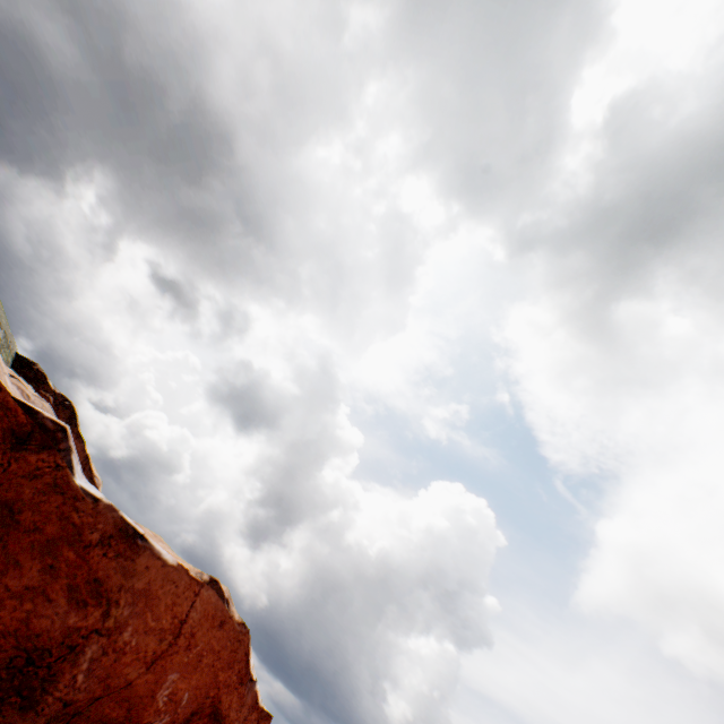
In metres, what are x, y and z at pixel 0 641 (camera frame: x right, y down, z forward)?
(-10.96, 8.49, 10.98)

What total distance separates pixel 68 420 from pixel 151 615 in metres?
49.7

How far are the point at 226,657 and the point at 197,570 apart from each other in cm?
494

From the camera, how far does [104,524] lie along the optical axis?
12188 millimetres

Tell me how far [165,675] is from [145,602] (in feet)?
12.4

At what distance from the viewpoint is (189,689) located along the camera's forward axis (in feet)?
49.4

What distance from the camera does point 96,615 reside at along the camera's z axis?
39.4 ft

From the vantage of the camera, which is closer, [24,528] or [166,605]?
[24,528]

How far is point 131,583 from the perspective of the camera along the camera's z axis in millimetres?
12516

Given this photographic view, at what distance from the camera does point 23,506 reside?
11625mm

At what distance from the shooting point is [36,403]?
20.0 metres

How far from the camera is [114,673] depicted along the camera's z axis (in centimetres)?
1271

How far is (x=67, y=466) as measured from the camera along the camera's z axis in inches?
485

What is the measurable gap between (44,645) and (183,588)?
412 centimetres

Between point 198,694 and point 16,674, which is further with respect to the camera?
point 198,694

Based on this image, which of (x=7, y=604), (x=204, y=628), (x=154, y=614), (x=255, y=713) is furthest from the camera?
(x=255, y=713)

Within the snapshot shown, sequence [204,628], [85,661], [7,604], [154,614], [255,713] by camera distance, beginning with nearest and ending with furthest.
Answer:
[7,604]
[85,661]
[154,614]
[204,628]
[255,713]

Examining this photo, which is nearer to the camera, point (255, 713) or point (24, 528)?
point (24, 528)

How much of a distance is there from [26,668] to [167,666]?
468 centimetres

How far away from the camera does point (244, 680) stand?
18.0 metres

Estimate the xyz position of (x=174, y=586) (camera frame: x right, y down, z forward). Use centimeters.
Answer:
(-716, 859, 1385)

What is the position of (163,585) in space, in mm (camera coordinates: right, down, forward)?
(-7378, 8303, 13453)

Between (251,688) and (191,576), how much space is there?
9.69 m
